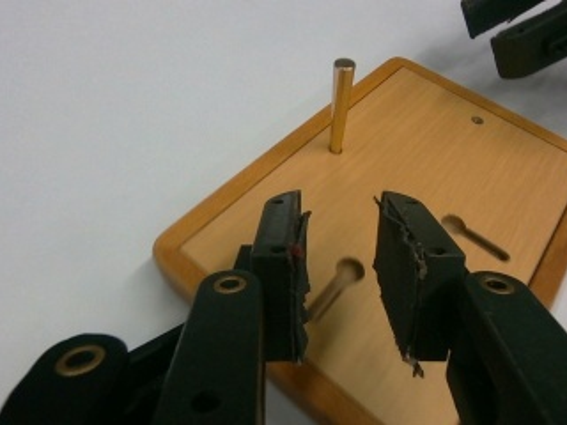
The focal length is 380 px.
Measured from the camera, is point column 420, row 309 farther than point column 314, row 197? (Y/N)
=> N
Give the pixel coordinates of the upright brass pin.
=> column 342, row 105
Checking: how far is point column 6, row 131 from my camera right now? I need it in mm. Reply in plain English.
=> I'd estimate 187 mm.
